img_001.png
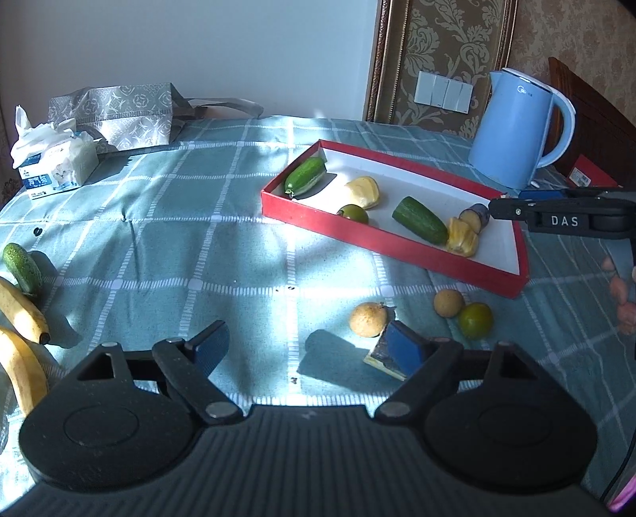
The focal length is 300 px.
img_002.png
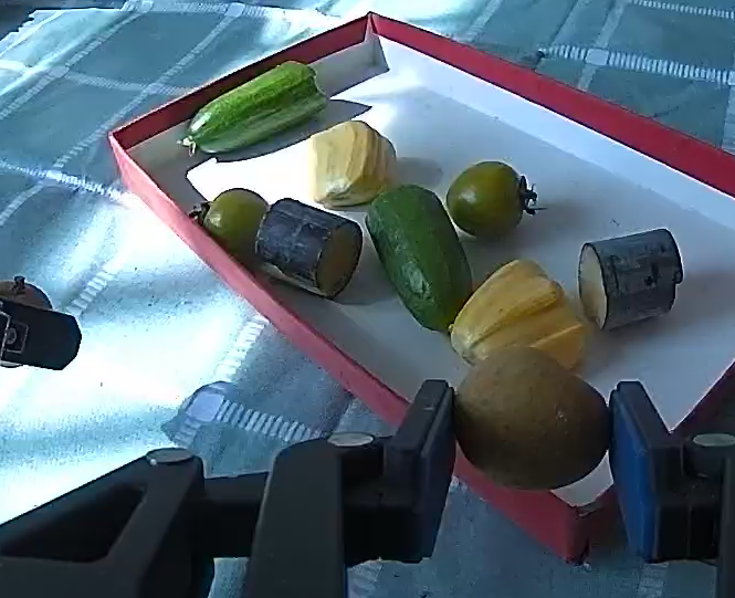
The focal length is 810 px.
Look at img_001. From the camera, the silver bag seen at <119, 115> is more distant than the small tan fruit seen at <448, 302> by 178mm.
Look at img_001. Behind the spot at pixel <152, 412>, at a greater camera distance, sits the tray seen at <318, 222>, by 260mm.
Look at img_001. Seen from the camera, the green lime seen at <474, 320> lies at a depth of 224mm.
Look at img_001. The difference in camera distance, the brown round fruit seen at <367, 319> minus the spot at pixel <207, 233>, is -88mm.
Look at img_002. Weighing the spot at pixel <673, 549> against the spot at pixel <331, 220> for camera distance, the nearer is the spot at pixel <673, 549>.
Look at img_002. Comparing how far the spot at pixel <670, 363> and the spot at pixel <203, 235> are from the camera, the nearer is the spot at pixel <670, 363>.
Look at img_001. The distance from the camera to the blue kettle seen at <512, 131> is 435mm.
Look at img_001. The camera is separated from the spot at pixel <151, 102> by 424mm.
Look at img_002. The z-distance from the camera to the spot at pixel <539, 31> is 523mm.
